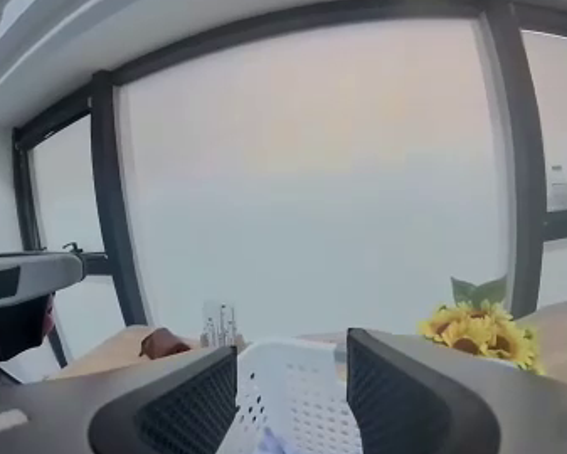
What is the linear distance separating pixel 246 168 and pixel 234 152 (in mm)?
80

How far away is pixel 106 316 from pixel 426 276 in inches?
60.49

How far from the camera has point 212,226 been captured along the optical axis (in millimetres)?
998

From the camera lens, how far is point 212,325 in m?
0.58

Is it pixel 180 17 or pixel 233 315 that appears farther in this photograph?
pixel 180 17

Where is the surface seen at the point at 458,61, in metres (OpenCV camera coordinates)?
(0.624, -0.604, 0.700)

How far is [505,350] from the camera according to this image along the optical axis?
0.27 m

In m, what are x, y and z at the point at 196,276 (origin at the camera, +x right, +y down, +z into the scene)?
(-0.373, 0.211, 1.051)

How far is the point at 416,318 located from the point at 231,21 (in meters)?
1.32

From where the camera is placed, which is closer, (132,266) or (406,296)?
(406,296)

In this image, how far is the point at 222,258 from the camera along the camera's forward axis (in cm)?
100.8

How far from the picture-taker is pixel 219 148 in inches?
37.19

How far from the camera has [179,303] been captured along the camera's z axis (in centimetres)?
109.4

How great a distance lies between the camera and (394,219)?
841mm

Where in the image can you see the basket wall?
(303,406)

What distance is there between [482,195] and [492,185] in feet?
0.18

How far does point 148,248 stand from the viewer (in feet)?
3.57

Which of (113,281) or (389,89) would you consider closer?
(389,89)
